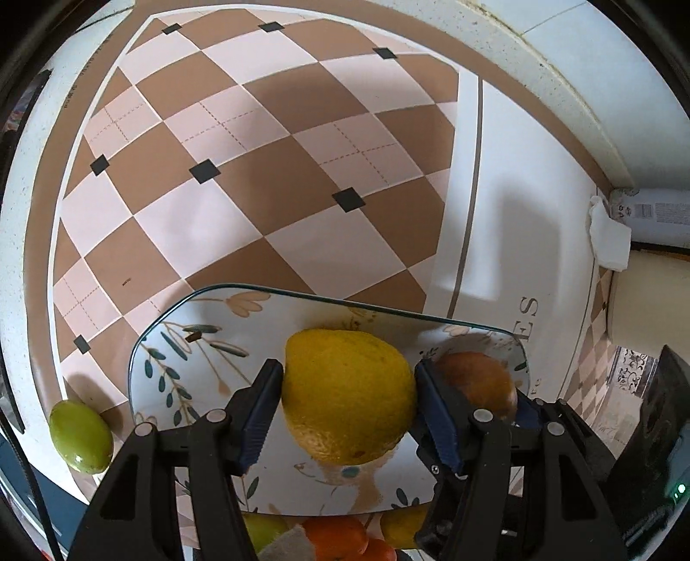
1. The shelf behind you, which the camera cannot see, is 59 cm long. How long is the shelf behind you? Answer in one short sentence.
The shelf behind me is 59 cm long.
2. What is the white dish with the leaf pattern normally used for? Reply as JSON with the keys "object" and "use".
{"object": "plate", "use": "holding or serving food"}
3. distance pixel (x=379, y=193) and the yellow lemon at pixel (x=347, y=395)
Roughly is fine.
110 millimetres
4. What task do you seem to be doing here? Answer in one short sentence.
I seem to be moving fruit onto or off a plate.
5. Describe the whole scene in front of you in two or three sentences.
A black two-fingered gripper is around a large yellow fruit over a white plate decorated with leaves and flowers. The plate rests on a brown and pale pink diamond-patterned surface, with a round brownish item also on it. A green fruit lies to the left, and more colourful produce is visible at the bottom edge.
